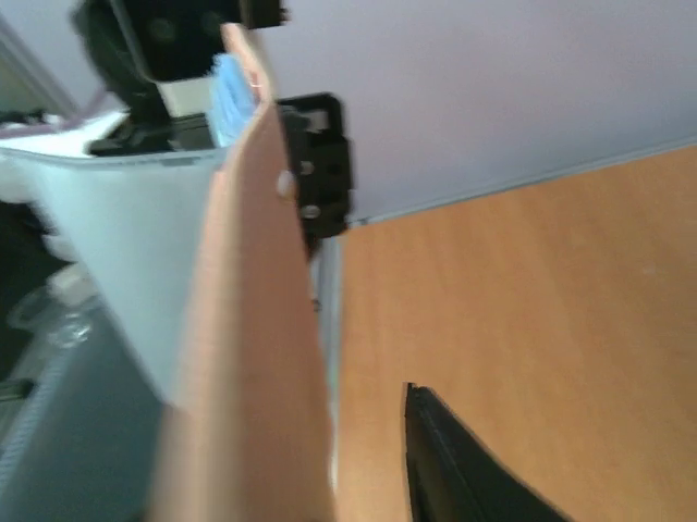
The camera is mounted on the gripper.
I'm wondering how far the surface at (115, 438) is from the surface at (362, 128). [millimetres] I get 585 millimetres.
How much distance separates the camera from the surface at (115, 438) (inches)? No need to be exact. 24 inches or so.
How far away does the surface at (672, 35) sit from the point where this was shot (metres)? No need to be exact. Its depth is about 0.57 metres.
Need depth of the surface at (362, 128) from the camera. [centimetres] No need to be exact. Close to 68 centimetres.
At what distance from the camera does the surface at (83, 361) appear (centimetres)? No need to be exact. Estimated at 73 centimetres.
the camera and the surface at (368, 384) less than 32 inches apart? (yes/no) yes
